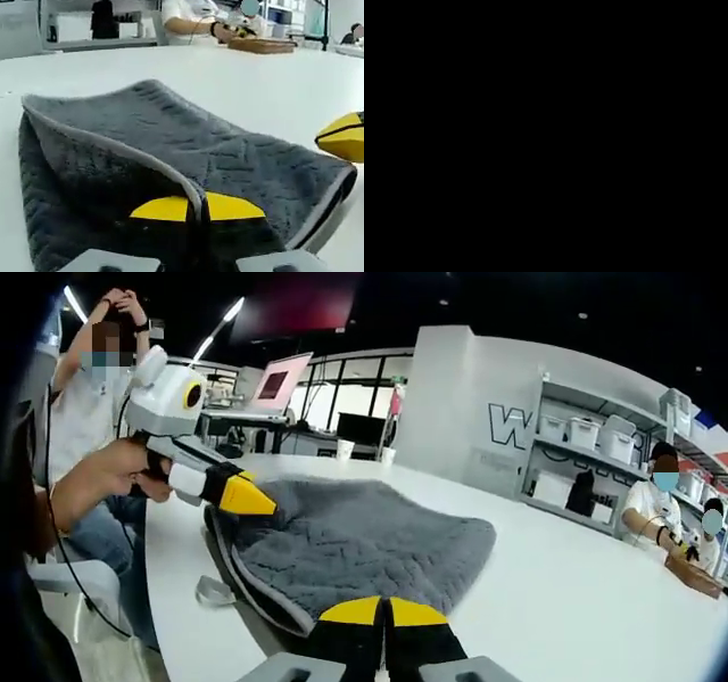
depth of the spot at pixel <242, 80> = 60 cm
the spot at pixel <36, 186> range from camera = 18 cm
direct distance the spot at pixel <36, 186>–the spot at pixel <239, 250> = 18 cm
the spot at pixel <239, 250>/the spot at pixel <204, 8> farther from lens = the spot at pixel <204, 8>
distance from the spot at pixel <242, 80> to the spot at pixel <75, 234> = 55 cm
